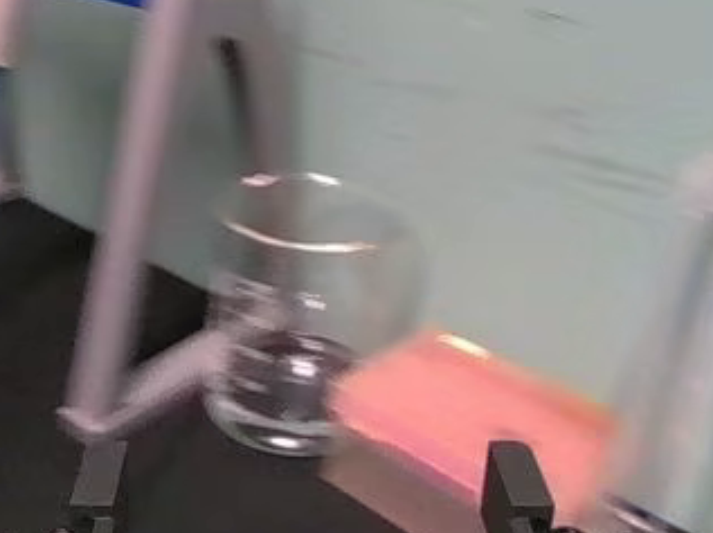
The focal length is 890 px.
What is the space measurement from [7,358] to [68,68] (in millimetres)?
230

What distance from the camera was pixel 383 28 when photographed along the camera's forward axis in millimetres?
448

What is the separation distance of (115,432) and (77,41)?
29.9cm

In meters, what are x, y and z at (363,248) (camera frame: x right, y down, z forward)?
(0.002, -0.008, 0.391)

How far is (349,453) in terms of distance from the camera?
41.5cm

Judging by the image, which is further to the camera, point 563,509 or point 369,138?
point 369,138

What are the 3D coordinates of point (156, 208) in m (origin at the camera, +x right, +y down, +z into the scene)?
(-0.093, -0.027, 0.403)

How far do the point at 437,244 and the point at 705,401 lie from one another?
144 mm

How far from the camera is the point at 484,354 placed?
0.45 m

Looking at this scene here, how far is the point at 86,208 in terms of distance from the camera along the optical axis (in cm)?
64.0

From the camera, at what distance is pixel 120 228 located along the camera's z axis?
40.0cm

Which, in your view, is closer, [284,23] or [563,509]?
[563,509]

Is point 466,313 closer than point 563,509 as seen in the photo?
No

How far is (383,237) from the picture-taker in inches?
17.02

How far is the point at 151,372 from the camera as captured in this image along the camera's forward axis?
0.47 metres

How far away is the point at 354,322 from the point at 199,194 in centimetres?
18.8

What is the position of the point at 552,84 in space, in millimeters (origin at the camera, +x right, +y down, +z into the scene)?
(88, -83, 407)

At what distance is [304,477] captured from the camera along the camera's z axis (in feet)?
1.41

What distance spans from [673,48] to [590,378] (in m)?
0.16

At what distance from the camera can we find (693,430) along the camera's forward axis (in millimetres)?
411

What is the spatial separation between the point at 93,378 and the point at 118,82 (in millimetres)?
242
